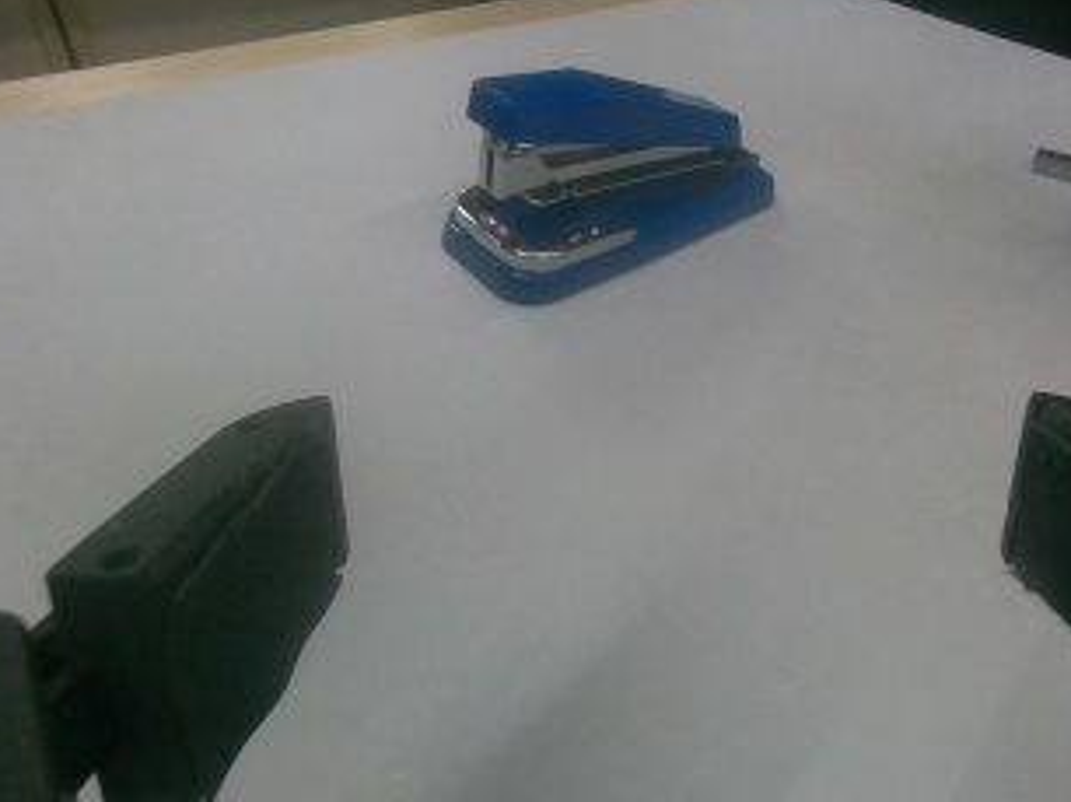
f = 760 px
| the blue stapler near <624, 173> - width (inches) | 3 |
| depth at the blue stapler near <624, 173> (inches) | 11 |
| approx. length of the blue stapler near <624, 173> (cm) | 11 |
